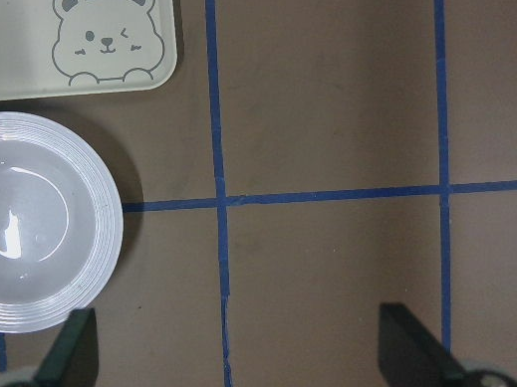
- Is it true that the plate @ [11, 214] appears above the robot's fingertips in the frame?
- Yes.
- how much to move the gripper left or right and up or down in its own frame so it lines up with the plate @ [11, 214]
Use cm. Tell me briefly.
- Go 21.2 cm to the left and 4.0 cm down.
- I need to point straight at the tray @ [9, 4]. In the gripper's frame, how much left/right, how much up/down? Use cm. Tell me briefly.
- Shift 20.8 cm to the left and 17.7 cm up.
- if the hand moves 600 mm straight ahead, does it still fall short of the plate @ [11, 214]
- No
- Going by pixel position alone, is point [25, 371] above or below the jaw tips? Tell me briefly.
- Point [25, 371] appears below the jaw tips in the camera image.
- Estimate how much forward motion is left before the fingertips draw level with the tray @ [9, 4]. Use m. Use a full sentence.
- Projected onto the approach axis, the distance from the fingertips to the tray @ [9, 4] comes to 0.329 m.
